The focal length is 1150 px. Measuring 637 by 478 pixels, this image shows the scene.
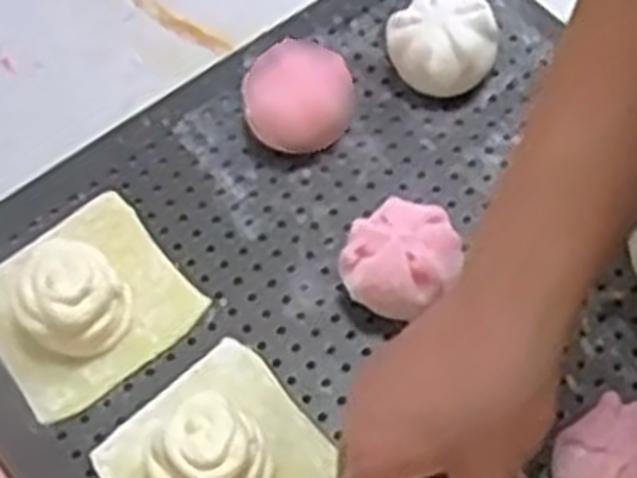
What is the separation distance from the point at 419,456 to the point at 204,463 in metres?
0.11

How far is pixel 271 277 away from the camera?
0.63 meters

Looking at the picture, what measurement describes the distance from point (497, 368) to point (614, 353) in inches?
6.05

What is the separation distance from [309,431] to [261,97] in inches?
7.46

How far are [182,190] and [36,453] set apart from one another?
0.17m

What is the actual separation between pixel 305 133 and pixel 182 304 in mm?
122

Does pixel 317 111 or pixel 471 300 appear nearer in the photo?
pixel 471 300

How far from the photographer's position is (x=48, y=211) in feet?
2.21

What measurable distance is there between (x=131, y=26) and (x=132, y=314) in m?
0.21

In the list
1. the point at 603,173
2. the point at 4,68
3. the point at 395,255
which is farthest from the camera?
the point at 4,68

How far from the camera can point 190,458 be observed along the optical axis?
0.54 m

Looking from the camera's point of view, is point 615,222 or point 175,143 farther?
point 175,143

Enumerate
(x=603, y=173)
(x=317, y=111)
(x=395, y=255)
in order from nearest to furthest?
1. (x=603, y=173)
2. (x=395, y=255)
3. (x=317, y=111)

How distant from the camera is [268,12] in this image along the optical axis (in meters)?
0.73

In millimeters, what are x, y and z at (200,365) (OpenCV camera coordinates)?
(-60, 65, 604)

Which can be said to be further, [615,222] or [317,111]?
[317,111]

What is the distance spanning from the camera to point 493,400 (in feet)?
1.49

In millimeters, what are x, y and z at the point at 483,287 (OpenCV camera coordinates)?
(66, 19, 456)

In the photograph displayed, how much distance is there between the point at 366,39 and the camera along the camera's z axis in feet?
2.33

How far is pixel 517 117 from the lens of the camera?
2.169 feet

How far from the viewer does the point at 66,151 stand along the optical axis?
0.69 m

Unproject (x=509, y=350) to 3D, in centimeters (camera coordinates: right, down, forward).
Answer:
(7.5, 4.4, 44.8)

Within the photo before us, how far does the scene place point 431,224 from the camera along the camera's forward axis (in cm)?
58.6
